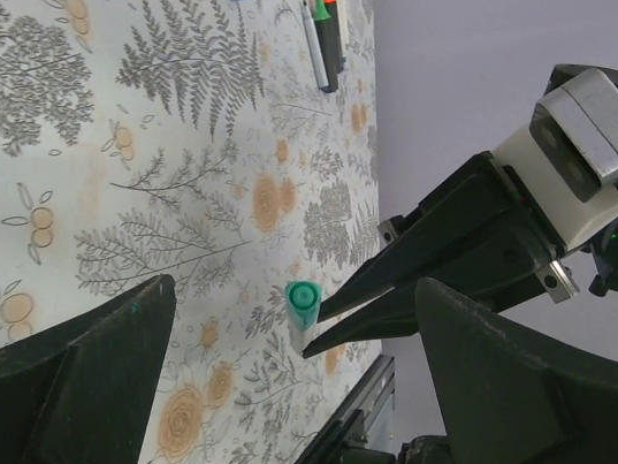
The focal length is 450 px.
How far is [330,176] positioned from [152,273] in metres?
0.295

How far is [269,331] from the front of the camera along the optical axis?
0.367m

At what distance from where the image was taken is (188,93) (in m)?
0.269

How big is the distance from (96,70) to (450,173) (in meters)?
0.597

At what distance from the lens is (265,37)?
14.25 inches

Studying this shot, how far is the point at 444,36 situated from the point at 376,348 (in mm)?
491

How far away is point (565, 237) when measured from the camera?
20.7 centimetres

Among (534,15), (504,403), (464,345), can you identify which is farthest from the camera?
(534,15)

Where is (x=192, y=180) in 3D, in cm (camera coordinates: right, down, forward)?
(-7.1, -3.1, 27.4)

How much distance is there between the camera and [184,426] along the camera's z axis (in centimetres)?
26.4

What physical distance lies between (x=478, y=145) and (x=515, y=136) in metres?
0.507

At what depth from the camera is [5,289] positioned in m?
0.166

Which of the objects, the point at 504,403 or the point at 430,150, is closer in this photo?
the point at 504,403

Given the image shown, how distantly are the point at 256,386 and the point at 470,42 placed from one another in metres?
0.603

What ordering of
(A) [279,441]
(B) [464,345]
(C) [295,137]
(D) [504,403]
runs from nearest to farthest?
(D) [504,403], (B) [464,345], (A) [279,441], (C) [295,137]

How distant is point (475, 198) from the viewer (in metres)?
0.211

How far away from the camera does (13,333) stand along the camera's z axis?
169 mm

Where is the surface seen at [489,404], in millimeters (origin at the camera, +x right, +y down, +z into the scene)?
(38, 36, 95)

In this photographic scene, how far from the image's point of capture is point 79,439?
0.087 metres

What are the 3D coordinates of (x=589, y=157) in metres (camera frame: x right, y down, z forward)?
(0.103, -0.027, 0.167)

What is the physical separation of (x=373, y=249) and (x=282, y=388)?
0.324 metres

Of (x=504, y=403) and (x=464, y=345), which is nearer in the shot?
(x=504, y=403)

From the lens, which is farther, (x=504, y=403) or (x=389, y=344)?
(x=389, y=344)
